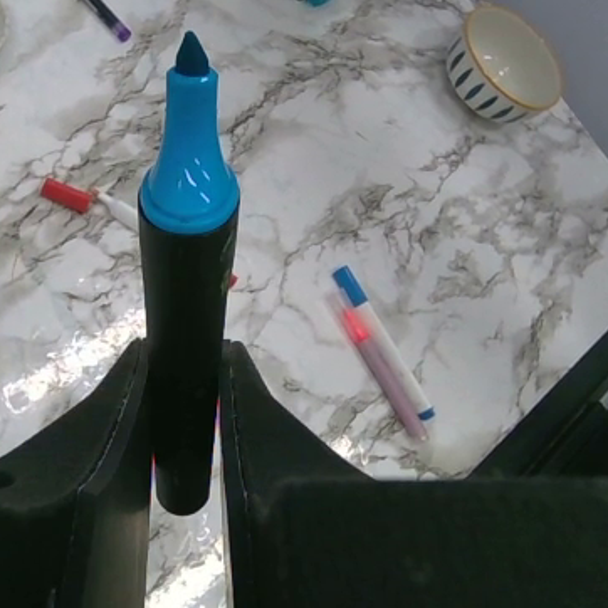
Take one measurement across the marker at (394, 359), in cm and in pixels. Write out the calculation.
True size ≈ 12.1 cm
Endpoints: (339, 269), (431, 418)
Size in pixels = √((431 - 339)² + (418 - 269)²) = 175 px
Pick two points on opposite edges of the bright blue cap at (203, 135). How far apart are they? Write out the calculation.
True size ≈ 2.4 cm
Endpoints: (180, 232), (218, 77)
Size in pixels = √((218 - 180)² + (232 - 77)²) = 160 px
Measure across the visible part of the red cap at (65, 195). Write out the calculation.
True size ≈ 3.1 cm
Endpoints: (43, 187), (90, 204)
Size in pixels = √((90 - 43)² + (204 - 187)²) = 50 px
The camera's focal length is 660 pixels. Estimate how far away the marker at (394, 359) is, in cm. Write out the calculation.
Depth = focal length × true size / size in pixels = 660 × 12.1 / 175 = 45.6 cm
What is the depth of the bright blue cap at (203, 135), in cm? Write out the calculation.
Depth = focal length × true size / size in pixels = 660 × 2.4 / 160 = 9.9 cm
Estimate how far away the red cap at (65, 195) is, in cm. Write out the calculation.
Depth = focal length × true size / size in pixels = 660 × 3.1 / 50 = 40.9 cm
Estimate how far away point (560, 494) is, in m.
0.034
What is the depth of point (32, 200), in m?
0.410
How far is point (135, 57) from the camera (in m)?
0.484
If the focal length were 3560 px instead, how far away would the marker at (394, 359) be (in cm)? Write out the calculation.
Depth = focal length × true size / size in pixels = 3560 × 12.1 / 175 = 246.1 cm
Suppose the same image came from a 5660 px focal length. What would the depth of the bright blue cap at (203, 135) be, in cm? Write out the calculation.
Depth = focal length × true size / size in pixels = 5660 × 2.4 / 160 = 84.9 cm
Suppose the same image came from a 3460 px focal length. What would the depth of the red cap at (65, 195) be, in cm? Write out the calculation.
Depth = focal length × true size / size in pixels = 3460 × 3.1 / 50 = 214.5 cm
